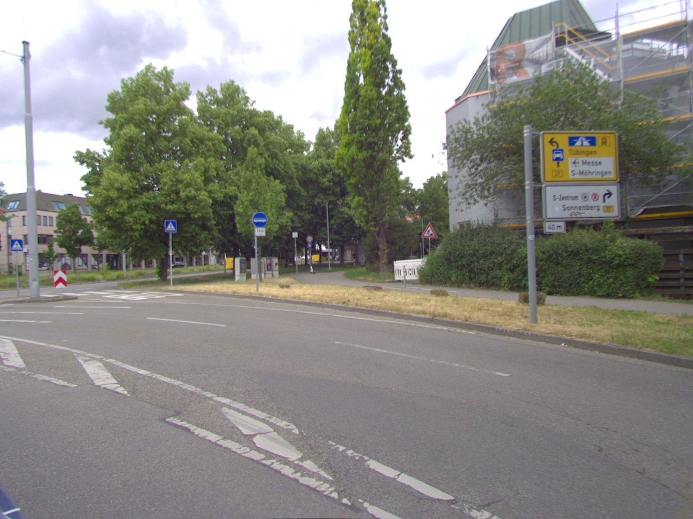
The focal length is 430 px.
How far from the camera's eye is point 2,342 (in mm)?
8016

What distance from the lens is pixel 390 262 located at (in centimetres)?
2727

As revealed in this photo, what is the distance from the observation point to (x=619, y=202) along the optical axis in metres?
8.95

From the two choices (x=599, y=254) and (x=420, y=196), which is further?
(x=420, y=196)

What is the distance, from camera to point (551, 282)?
15.5 meters

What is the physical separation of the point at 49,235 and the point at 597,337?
89.7 meters

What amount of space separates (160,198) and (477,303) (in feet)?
69.0

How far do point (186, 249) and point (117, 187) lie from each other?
7.40 meters

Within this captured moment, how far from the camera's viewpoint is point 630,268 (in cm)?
1361

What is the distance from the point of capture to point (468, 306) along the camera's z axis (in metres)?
10.5

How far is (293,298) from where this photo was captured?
46.4ft

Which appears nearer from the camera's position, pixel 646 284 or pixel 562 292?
pixel 646 284

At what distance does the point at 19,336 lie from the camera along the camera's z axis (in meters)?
8.71

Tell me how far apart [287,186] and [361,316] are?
1113 inches

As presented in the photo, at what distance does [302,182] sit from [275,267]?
13.7 m

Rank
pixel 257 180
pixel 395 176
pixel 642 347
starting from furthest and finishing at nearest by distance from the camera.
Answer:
pixel 395 176, pixel 257 180, pixel 642 347

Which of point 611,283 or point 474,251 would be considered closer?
point 611,283

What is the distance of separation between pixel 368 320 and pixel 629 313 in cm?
545

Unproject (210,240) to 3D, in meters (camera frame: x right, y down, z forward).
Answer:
(-9.36, -1.26, 29.16)

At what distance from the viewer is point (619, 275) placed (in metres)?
13.9

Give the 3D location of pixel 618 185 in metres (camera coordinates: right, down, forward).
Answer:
(5.38, -1.44, 8.94)

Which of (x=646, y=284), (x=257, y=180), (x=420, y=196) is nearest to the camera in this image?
(x=646, y=284)

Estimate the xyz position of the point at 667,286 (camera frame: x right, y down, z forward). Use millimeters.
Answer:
(11077, 892, 15719)
